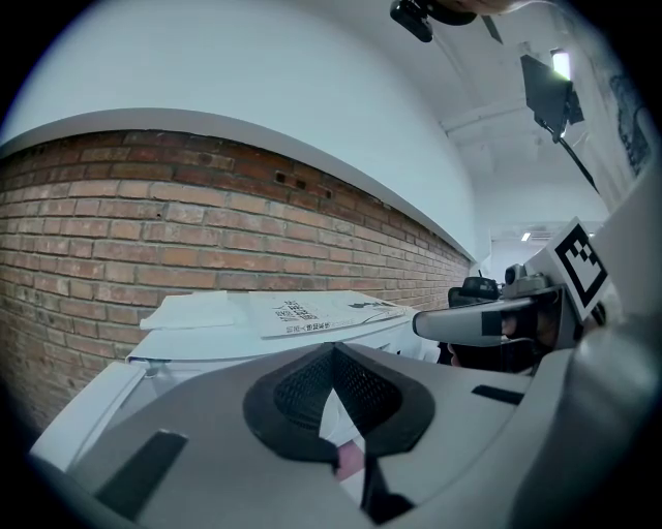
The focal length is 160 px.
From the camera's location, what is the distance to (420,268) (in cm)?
104.1

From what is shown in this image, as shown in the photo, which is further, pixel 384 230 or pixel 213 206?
pixel 384 230

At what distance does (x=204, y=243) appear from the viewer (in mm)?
360

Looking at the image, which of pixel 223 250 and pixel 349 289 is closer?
pixel 223 250

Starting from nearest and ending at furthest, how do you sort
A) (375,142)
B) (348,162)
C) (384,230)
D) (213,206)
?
(213,206)
(348,162)
(375,142)
(384,230)

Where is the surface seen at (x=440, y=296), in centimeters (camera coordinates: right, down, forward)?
(106.2, 29.5, 135.0)

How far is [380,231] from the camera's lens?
762 mm

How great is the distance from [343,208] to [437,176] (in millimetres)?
849

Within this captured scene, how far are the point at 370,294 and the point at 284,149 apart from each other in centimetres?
68.6

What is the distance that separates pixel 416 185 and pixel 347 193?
0.402 metres

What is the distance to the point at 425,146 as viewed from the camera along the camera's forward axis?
0.816 metres

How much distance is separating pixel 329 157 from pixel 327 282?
0.435 metres

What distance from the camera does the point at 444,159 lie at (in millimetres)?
1037

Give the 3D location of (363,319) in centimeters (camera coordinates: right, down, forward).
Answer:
(4.2, 7.3, 20.3)

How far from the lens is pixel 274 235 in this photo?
475 millimetres

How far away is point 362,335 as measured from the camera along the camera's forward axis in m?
0.186

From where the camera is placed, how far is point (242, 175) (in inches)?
15.91

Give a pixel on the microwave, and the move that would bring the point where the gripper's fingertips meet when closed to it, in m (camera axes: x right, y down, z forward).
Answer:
(207, 356), offset (-0.105, 0.017, -0.018)
